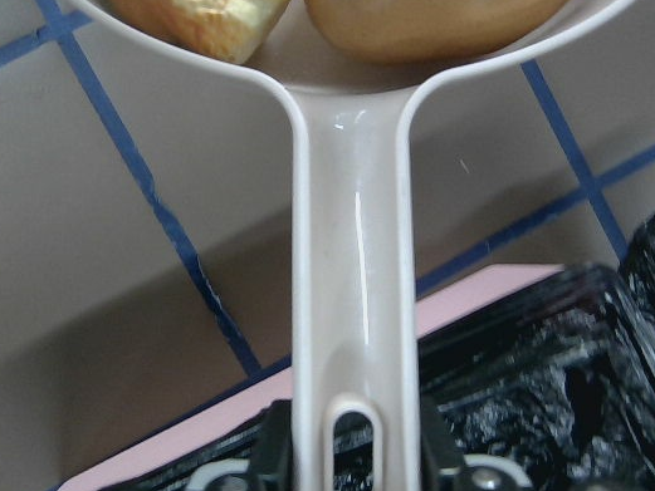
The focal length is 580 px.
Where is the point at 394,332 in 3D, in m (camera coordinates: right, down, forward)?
(0.016, 0.021, 0.143)

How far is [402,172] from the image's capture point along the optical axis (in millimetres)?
146

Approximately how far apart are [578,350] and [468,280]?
0.108 metres

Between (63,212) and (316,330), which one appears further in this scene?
(63,212)

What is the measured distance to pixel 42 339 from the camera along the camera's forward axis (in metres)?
0.345

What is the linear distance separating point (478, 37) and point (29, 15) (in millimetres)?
274

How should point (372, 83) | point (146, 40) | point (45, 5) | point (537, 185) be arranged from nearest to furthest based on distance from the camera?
point (146, 40)
point (372, 83)
point (45, 5)
point (537, 185)

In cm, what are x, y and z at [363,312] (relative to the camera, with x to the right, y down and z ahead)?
(0.9, 1.7, 14.7)

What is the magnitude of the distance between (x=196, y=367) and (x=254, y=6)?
239mm

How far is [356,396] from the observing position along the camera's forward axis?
5.65 inches

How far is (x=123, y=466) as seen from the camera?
0.322m

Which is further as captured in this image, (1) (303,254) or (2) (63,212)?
(2) (63,212)

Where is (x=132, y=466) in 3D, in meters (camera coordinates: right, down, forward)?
(-0.105, 0.119, 0.315)

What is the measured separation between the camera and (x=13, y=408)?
0.347 m

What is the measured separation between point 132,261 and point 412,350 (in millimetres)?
250

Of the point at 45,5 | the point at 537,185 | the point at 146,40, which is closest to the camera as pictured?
the point at 146,40

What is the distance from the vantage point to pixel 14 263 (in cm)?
34.0

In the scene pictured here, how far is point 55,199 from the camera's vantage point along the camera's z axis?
340 millimetres

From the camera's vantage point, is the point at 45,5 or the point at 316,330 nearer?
the point at 316,330

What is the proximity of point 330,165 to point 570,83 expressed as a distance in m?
0.283

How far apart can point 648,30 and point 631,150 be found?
7.7 cm

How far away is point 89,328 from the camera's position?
1.142 ft

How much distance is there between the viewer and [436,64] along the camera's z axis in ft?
0.654
